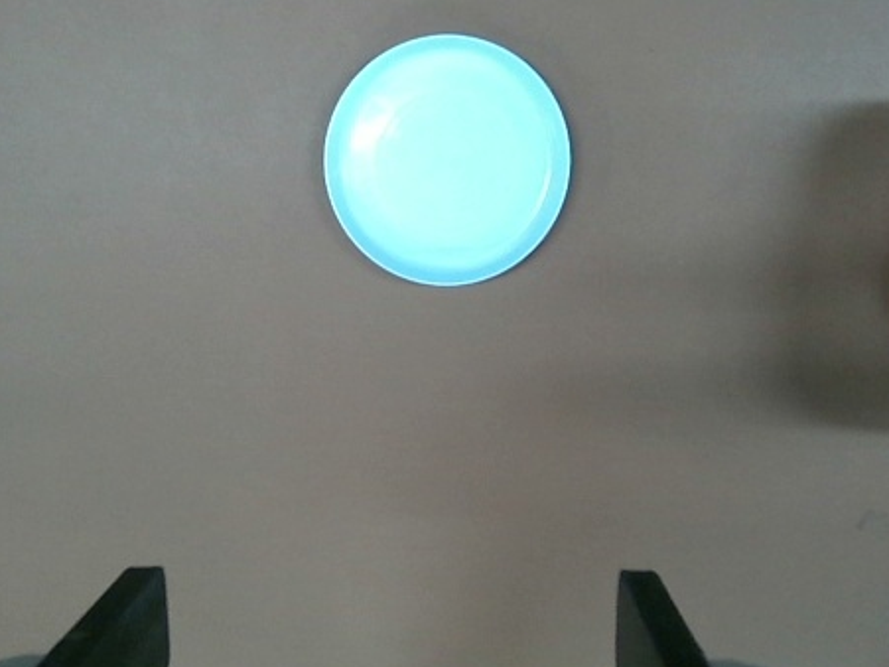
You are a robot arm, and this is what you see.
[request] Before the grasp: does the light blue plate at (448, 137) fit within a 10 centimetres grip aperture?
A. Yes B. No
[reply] B. No
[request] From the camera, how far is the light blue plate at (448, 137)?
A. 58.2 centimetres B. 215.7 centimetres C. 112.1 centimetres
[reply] A. 58.2 centimetres
